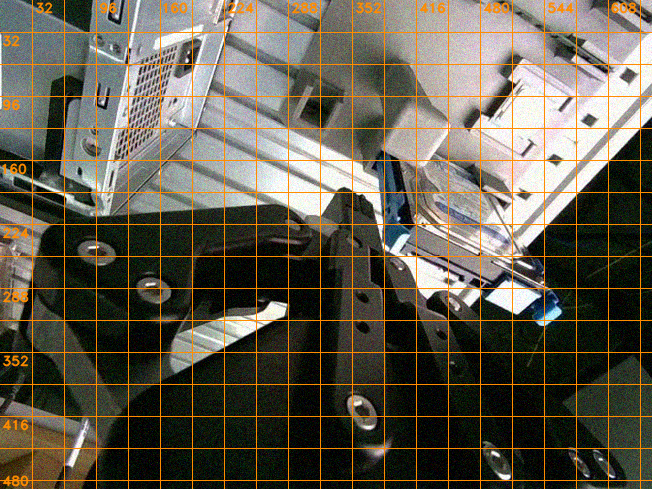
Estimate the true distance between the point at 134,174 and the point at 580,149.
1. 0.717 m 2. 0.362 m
2. 0.362 m
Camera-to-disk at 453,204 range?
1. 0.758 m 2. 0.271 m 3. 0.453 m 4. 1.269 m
2. 0.271 m
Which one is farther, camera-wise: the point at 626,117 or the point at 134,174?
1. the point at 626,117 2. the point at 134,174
1. the point at 626,117
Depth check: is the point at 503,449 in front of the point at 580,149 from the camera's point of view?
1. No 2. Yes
2. Yes
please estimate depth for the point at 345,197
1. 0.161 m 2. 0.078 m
1. 0.161 m
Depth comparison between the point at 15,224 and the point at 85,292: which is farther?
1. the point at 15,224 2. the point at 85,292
1. the point at 15,224
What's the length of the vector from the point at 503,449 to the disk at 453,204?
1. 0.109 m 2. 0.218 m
2. 0.218 m
